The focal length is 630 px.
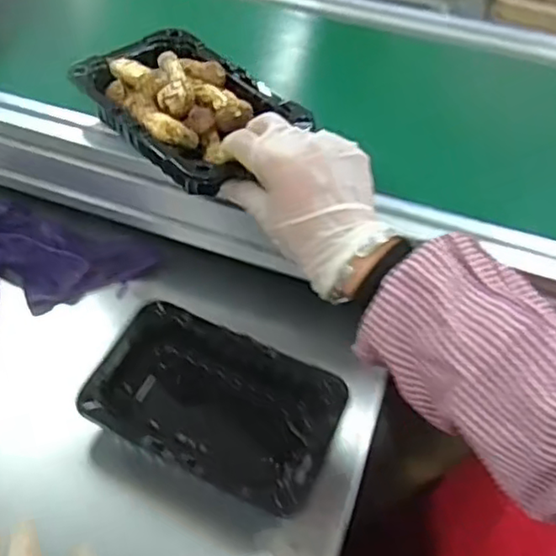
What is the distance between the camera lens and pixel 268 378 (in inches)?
20.58

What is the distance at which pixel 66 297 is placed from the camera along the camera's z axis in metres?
0.551

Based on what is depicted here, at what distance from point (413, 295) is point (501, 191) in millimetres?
756

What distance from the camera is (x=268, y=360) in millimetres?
518

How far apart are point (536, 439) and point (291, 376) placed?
0.192 metres

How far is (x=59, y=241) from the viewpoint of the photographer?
0.571 meters

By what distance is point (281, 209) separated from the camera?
1.431 feet

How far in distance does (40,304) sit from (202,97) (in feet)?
0.737

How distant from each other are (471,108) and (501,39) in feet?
1.021

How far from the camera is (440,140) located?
1.091m

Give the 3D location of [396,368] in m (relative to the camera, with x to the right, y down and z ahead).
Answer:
(0.071, 0.059, 0.414)

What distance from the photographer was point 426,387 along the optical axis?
1.364 feet

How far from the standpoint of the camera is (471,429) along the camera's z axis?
0.394m

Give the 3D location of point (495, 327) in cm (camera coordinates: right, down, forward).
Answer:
(12.1, 3.1, 39.2)

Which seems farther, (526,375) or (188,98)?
(188,98)

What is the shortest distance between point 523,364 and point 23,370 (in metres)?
0.405

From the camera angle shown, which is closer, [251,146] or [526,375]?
[526,375]

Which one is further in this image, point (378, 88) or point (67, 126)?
point (378, 88)

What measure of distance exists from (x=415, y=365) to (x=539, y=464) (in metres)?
0.084

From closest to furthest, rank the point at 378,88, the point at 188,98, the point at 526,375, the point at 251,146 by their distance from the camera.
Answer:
the point at 526,375
the point at 251,146
the point at 188,98
the point at 378,88

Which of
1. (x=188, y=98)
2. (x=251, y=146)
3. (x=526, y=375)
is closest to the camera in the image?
(x=526, y=375)

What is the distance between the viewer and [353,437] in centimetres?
52.3

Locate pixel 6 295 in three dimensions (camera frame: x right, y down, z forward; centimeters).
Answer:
(-25.0, 1.6, 55.1)
